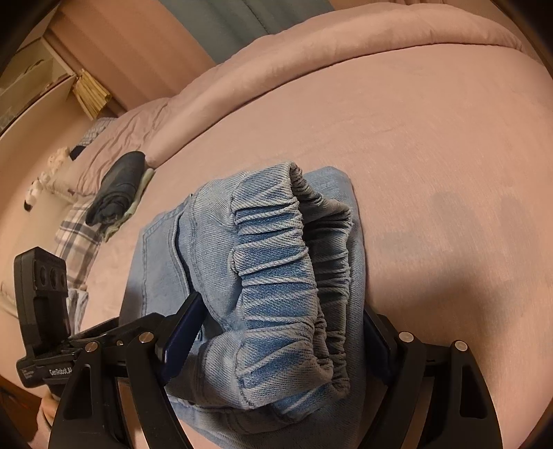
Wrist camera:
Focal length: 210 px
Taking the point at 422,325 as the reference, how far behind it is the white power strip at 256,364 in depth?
no white power strip in view
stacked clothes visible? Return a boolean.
true
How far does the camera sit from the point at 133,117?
0.810 metres
